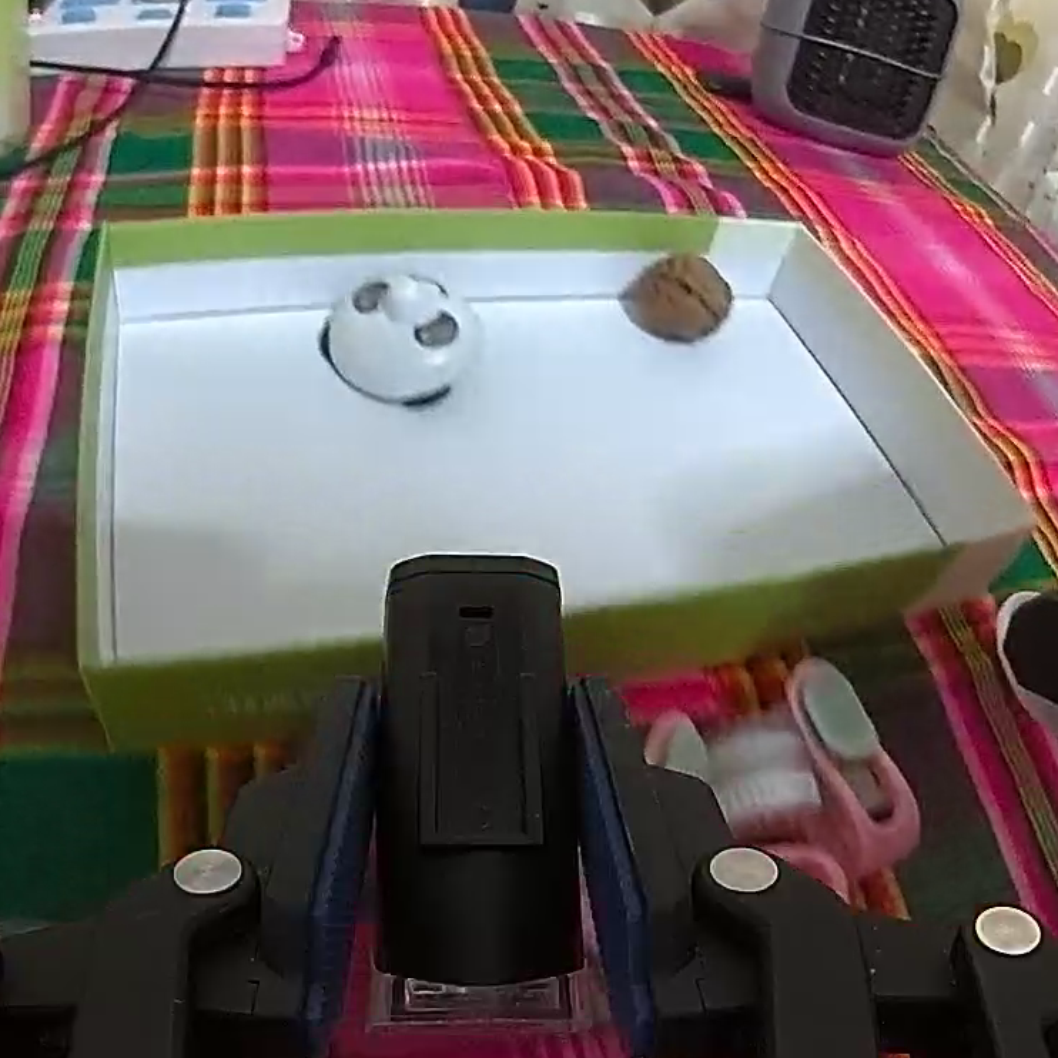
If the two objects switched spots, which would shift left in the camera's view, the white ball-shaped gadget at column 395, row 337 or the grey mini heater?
the grey mini heater
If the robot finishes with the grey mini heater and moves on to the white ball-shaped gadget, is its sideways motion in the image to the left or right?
left
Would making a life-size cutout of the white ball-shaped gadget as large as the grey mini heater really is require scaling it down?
no
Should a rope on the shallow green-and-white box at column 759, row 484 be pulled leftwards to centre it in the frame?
yes
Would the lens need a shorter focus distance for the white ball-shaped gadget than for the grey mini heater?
yes
